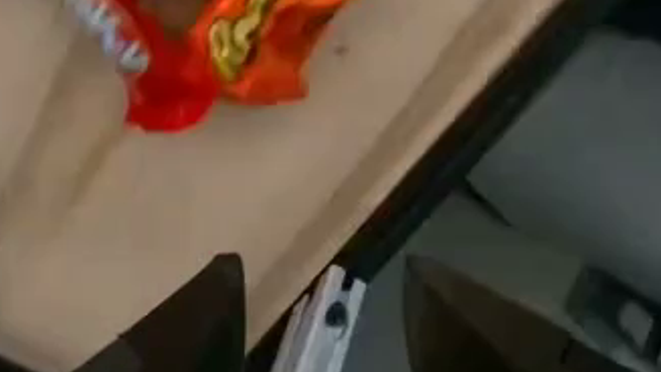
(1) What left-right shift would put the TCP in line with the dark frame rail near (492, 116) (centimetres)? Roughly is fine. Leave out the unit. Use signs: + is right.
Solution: 8
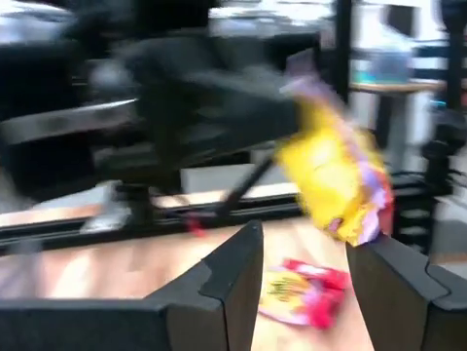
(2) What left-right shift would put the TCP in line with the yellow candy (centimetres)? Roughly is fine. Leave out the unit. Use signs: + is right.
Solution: 1
